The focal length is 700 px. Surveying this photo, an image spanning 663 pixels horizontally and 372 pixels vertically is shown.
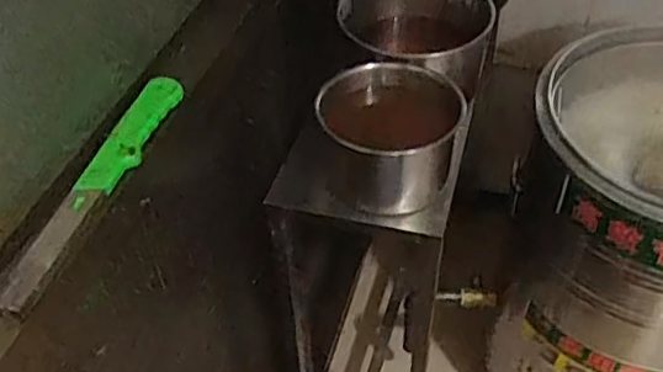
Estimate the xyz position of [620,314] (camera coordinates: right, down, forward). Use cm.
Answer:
(45.1, 20.1, 109.8)

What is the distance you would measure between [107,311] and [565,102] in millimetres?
960

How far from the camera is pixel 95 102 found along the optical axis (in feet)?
2.24

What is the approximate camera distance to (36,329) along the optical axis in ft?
4.45

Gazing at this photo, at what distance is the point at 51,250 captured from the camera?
547 millimetres

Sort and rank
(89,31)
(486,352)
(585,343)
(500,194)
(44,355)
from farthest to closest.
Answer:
(500,194) > (486,352) > (44,355) > (585,343) > (89,31)

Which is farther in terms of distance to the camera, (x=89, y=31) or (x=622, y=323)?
(x=622, y=323)

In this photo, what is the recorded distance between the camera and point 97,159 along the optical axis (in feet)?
2.07

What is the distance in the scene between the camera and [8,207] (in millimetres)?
558

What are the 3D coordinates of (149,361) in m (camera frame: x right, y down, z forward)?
(-0.381, 0.368, 1.473)

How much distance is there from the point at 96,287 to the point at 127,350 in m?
0.17

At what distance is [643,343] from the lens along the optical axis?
1123 mm

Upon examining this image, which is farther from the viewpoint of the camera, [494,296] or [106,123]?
[494,296]

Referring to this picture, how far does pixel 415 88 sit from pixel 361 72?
0.08m

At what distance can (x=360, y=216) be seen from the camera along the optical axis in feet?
3.19

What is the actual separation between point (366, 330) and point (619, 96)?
2.673 feet

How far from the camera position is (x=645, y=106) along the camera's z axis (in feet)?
4.15

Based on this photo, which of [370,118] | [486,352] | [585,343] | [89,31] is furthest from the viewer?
[486,352]

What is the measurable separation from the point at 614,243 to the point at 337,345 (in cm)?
96.9

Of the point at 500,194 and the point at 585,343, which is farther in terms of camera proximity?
the point at 500,194

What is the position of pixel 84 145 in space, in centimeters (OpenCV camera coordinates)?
(-23.6, -3.8, 67.2)

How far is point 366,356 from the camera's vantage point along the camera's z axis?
171.3 cm

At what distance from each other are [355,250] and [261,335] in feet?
1.18
